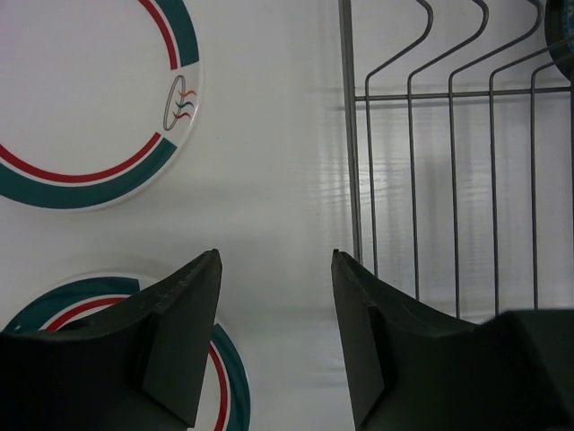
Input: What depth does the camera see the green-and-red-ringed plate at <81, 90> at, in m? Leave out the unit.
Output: 0.257
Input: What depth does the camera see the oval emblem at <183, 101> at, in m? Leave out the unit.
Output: 0.255
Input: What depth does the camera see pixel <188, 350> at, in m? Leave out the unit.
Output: 0.106
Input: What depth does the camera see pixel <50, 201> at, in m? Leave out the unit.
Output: 0.258
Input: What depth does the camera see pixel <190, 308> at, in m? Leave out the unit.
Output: 0.108
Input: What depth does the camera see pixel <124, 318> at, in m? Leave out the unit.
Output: 0.078
